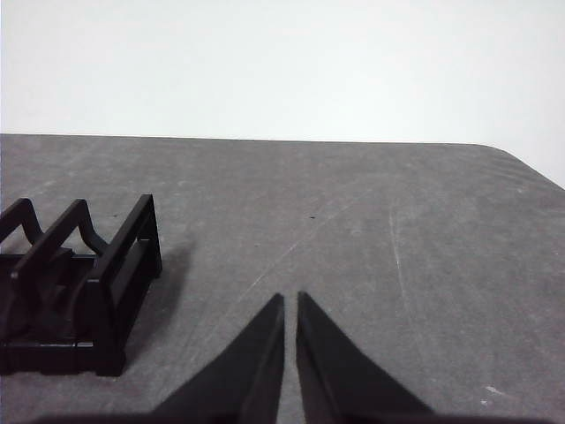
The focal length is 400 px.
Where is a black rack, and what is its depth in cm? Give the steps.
Pixel: (69, 305)
Edge pixels: (80, 200), (80, 371)
Size in pixels = 371 - 200 = 171 px
True size ~ 13.0 cm
Distance = focal length * true size / size in pixels = 400 * 13.0 / 171 = 30.4 cm
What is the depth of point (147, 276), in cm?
33.4
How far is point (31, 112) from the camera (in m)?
0.69
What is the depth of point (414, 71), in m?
0.67
